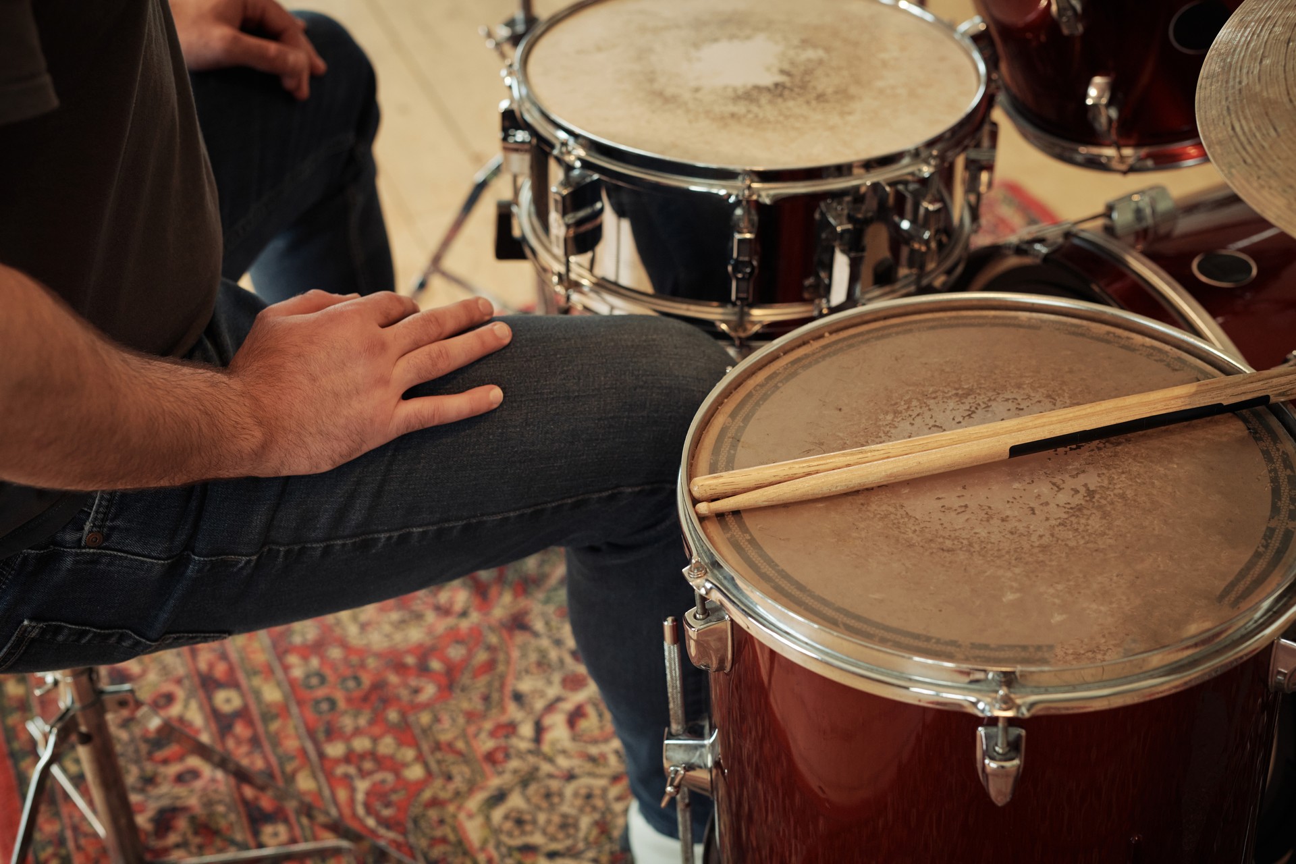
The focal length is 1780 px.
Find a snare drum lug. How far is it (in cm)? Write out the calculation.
Location: (743, 253)
Endpoints: (742, 304), (745, 198)
Apparent size = √((745 − 742)² + (304 − 198)²) = 106 px
Actual size ≈ 7.4 cm
Depth = focal length × actual size / apparent size = 1780 × 7.4 / 106 = 124.3 cm
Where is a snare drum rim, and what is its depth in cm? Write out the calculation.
Location: (713, 312)
Endpoints: (538, 270), (950, 277)
Apparent size = √((950 − 538)² + (277 − 270)²) = 412 px
Actual size ≈ 30.7 cm
Depth = focal length × actual size / apparent size = 1780 × 30.7 / 412 = 132.6 cm
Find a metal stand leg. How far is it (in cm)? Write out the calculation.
Location: (453, 235)
Endpoints: (418, 300), (497, 156)
Apparent size = √((497 − 418)² + (300 − 156)²) = 164 px
Actual size ≈ 16.4 cm
Depth = focal length × actual size / apparent size = 1780 × 16.4 / 164 = 178.0 cm
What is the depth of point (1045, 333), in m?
1.10
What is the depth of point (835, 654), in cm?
93.2
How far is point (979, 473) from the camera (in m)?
1.01
